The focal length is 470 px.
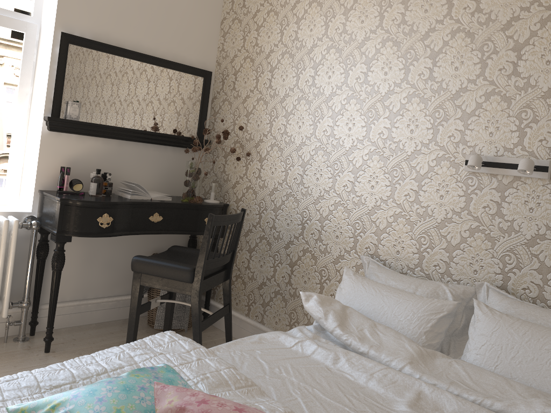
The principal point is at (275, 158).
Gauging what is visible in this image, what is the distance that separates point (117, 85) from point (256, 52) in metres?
0.92

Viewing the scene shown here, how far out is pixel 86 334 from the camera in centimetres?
279

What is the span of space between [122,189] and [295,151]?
1.10m

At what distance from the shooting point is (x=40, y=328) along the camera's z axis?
276 centimetres

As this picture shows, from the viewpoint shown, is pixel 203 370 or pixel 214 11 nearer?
pixel 203 370

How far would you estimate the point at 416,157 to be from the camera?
222cm

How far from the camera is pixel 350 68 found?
8.38 ft

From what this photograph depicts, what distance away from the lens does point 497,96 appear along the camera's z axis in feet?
6.46

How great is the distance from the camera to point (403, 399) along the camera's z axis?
4.51 feet

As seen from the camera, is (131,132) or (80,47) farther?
(131,132)

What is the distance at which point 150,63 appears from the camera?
3.10m

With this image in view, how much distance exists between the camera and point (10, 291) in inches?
98.3

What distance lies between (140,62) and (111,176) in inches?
29.7

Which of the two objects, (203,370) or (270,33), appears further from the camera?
(270,33)

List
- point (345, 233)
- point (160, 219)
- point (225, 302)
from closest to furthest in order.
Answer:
point (345, 233)
point (225, 302)
point (160, 219)

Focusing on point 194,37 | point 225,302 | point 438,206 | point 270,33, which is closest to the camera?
point 438,206

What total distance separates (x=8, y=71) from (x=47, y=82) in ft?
0.97

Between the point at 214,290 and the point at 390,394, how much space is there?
199 cm

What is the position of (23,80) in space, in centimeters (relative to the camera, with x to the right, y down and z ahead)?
(-150, -46, 283)

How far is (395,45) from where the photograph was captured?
7.73 feet

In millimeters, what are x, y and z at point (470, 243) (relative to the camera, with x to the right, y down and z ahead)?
(821, 358, 1997)

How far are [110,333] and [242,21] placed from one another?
85.9 inches

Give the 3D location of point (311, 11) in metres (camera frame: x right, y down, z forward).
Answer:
(0.21, -0.87, 2.80)
